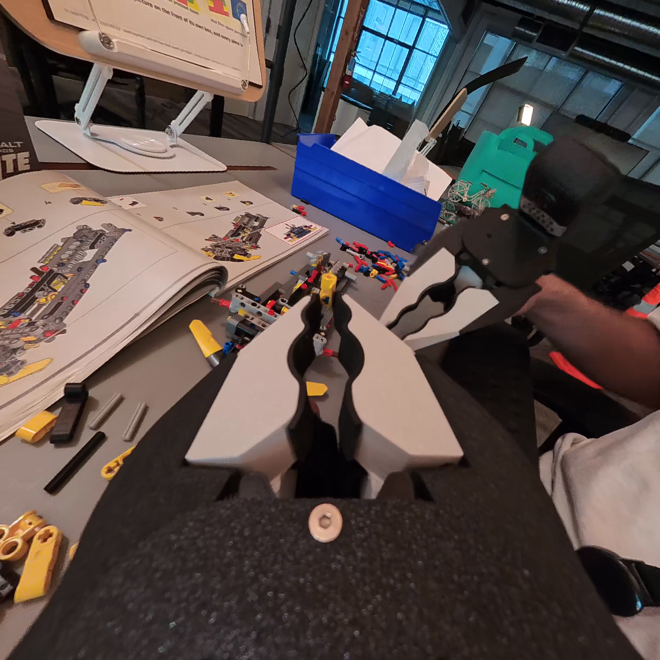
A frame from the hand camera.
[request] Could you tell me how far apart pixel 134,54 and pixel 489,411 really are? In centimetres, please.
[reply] 52.7cm
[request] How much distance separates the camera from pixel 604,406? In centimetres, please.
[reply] 38.4cm
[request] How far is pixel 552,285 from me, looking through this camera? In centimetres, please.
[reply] 27.3cm
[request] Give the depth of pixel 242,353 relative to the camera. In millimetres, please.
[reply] 96mm
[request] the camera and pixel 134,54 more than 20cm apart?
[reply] yes
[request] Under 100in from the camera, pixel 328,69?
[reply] no
